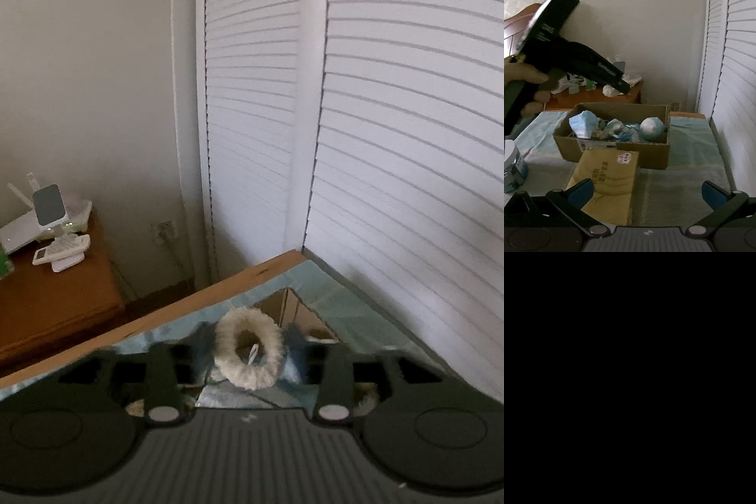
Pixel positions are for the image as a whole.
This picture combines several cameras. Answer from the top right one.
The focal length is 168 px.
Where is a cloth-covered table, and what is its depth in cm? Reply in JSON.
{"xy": [688, 168], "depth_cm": 31.4}
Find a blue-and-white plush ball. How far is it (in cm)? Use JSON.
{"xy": [652, 129], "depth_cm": 31.3}
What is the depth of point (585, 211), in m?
0.180
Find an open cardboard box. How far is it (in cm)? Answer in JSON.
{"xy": [654, 154], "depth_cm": 28.9}
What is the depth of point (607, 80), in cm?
18.7
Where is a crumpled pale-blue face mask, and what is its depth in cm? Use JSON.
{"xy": [583, 123], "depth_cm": 27.7}
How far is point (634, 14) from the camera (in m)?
0.712
